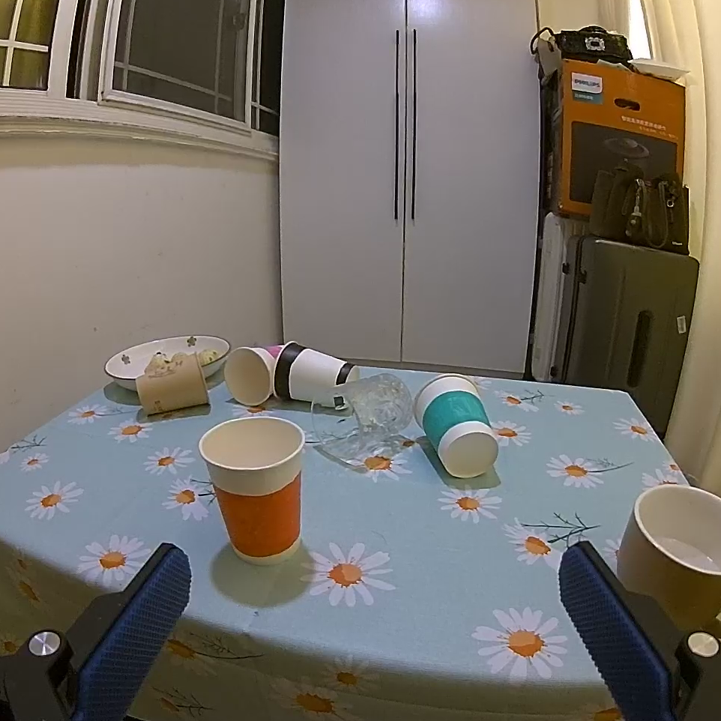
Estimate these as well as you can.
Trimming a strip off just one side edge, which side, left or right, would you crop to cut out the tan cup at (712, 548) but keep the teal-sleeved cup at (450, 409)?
right
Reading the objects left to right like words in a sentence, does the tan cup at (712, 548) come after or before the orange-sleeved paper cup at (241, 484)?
after
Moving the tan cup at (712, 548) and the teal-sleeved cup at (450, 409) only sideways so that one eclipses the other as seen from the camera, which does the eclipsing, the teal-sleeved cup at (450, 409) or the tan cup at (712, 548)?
the tan cup
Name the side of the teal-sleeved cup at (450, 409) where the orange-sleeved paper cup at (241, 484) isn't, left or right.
right
